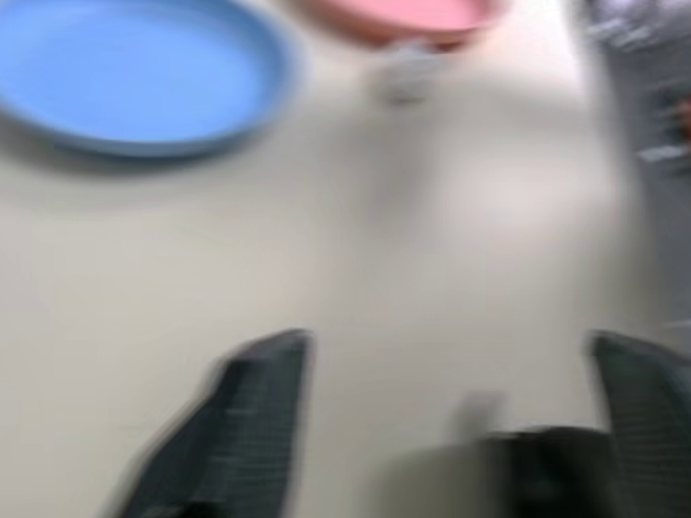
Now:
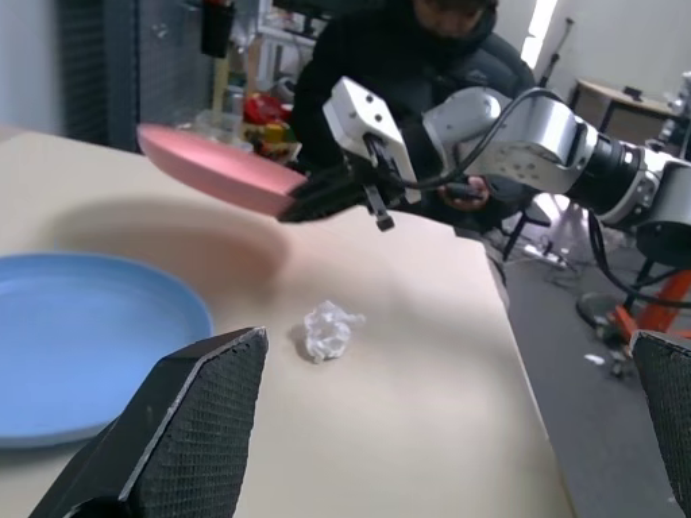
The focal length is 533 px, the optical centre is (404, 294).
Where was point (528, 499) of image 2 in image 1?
[619, 241]
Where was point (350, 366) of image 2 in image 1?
[440, 111]
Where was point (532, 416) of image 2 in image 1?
[625, 168]
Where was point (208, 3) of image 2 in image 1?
out of view
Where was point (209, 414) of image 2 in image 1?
on the gripper
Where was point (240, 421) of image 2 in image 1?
on the gripper
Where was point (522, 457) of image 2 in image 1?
[615, 205]
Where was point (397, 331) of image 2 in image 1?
[485, 80]
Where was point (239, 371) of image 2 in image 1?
on the gripper
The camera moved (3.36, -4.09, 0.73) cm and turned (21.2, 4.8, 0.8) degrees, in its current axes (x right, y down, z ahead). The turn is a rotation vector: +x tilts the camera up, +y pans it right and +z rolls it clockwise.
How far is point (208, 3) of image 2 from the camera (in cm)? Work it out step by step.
Same point in image 1: out of view, so can't triangulate
Estimated depth ≈ 116.7 cm
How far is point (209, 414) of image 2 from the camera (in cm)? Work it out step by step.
Same point in image 1: it moves with the camera, so can't triangulate
Estimated depth ≈ 7.6 cm
